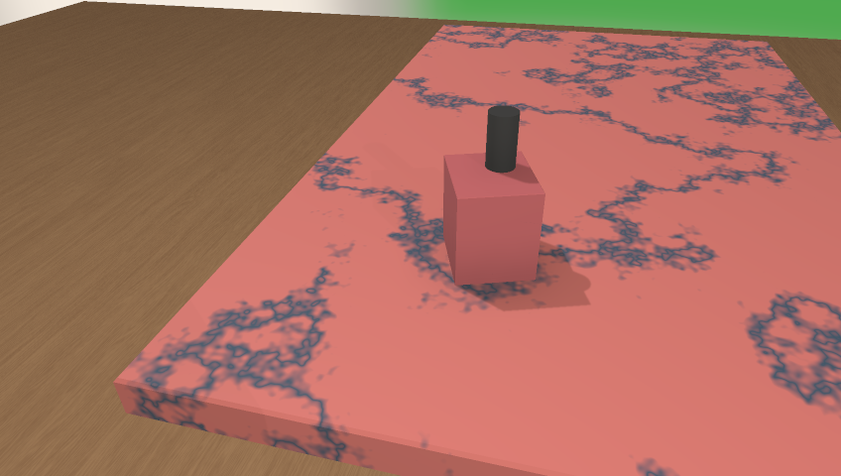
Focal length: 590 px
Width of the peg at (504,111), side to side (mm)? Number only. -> 21
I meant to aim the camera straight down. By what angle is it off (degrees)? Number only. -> 57
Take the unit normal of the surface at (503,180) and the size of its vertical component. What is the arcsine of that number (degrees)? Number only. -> 90
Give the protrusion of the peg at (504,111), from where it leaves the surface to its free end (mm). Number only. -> 39
